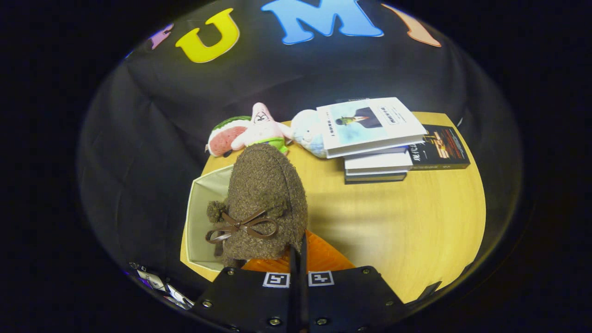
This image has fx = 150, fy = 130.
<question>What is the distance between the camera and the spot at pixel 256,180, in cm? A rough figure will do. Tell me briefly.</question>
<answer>I'd estimate 13 cm.</answer>
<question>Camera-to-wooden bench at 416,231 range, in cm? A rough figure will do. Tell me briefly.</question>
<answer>I'd estimate 26 cm.</answer>
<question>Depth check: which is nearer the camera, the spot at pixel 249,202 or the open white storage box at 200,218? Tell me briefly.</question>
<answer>The spot at pixel 249,202 is closer.</answer>
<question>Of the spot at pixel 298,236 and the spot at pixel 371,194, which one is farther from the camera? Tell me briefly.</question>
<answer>It would be the spot at pixel 371,194.</answer>
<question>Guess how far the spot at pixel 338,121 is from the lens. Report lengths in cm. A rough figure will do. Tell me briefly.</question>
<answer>It's 34 cm away.</answer>
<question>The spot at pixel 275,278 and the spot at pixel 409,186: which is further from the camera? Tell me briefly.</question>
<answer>Looks like the spot at pixel 409,186.</answer>
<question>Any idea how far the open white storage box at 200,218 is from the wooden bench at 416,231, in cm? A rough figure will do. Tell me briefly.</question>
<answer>Roughly 56 cm in a straight line.</answer>
